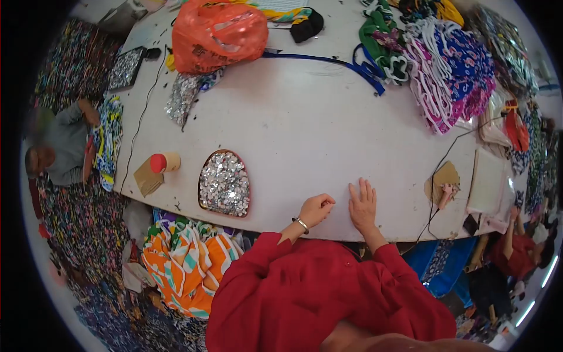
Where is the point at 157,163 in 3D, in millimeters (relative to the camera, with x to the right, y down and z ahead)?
(-444, -25, 449)

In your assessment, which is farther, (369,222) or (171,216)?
(171,216)

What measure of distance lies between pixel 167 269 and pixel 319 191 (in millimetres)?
587

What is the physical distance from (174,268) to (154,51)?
904 millimetres

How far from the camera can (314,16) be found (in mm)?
435

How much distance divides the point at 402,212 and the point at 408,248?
0.42 meters

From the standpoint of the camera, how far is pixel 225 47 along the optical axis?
0.37 meters

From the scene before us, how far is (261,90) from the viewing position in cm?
52.2

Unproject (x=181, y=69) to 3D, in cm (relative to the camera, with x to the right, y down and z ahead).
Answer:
(-38.7, -34.2, 44.3)

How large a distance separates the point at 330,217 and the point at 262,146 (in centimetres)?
31.4

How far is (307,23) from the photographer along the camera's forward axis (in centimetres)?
43.5

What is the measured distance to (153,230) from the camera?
601 millimetres

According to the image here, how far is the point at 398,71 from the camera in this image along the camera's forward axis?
0.47 meters

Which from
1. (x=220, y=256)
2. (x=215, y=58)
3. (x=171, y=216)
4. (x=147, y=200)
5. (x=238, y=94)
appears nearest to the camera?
(x=215, y=58)

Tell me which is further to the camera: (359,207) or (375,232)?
(359,207)

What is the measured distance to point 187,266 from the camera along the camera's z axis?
410mm

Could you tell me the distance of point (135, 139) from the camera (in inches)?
21.29

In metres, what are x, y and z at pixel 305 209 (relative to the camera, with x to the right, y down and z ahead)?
(0.022, 0.098, 0.459)

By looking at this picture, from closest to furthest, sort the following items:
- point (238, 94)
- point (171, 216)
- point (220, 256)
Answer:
point (220, 256) → point (238, 94) → point (171, 216)

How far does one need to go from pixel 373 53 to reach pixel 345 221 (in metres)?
0.58

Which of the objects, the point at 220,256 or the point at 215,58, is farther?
the point at 220,256

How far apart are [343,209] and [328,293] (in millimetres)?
393

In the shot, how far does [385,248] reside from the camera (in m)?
0.41
